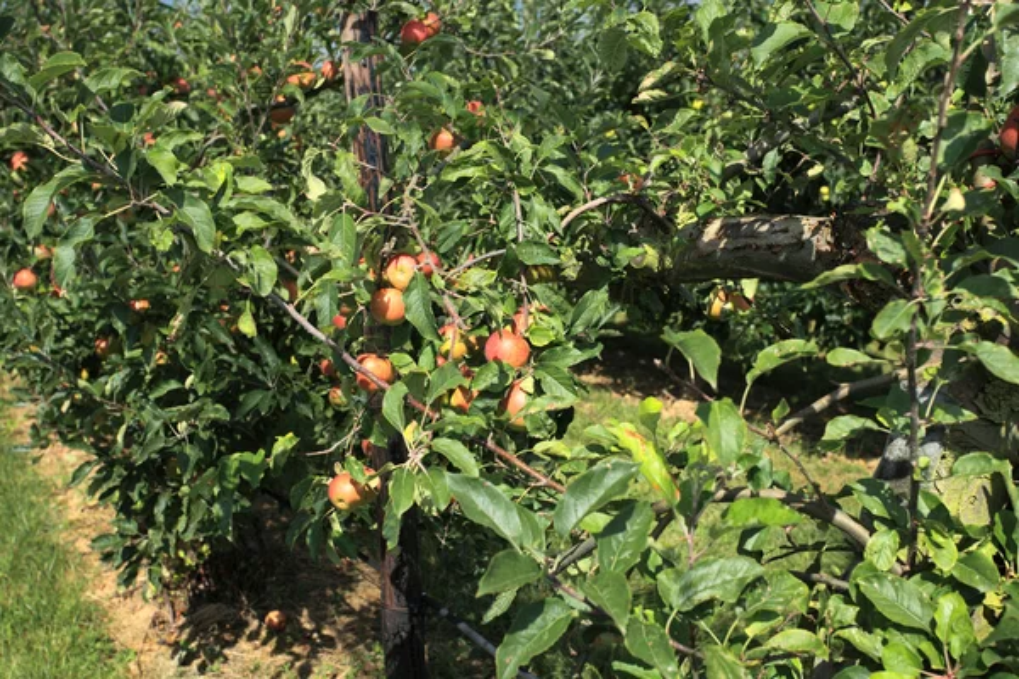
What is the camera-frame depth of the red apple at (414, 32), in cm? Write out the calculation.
Opposite edges: (400, 32), (431, 32)
Actual size across the view ≈ 8.1 cm
Size in the image = 431 - 400 = 31 px
Focal length ≈ 830 px
Depth = focal length × actual size / size in the image = 830 × 8.1 / 31 = 216.9 cm
